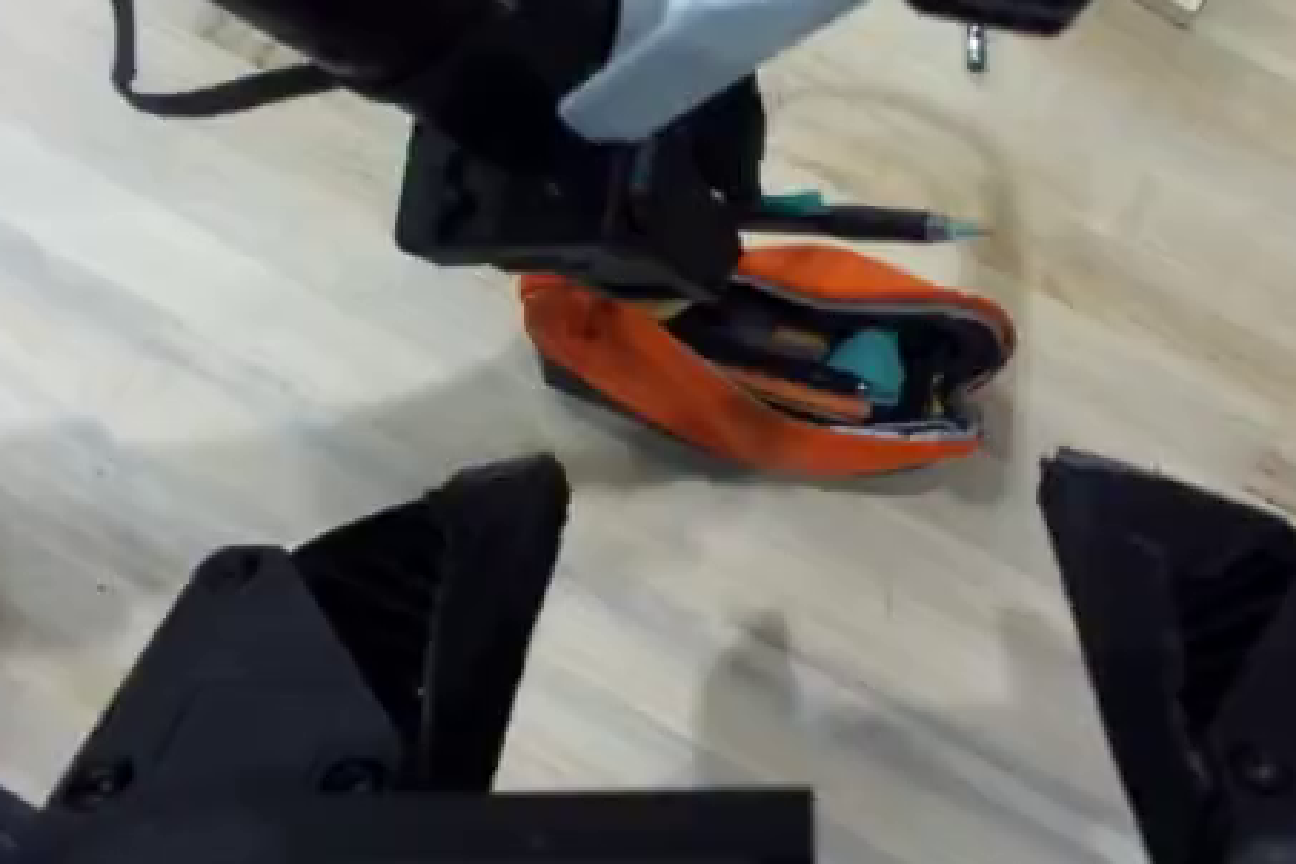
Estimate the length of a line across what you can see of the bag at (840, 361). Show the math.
Real size ~ 21.9 cm
Opposite edges: (542, 361), (1005, 361)
Size in the image = 1005 - 542 = 463 px
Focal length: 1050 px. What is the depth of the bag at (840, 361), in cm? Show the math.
Distance = focal length * real size / size in the image = 1050 * 21.9 / 463 = 49.7 cm
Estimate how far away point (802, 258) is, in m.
0.464
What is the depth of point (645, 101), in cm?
21.5
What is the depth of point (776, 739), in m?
0.496
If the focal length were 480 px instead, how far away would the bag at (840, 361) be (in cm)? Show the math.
Distance = focal length * real size / size in the image = 480 * 21.9 / 463 = 22.7 cm
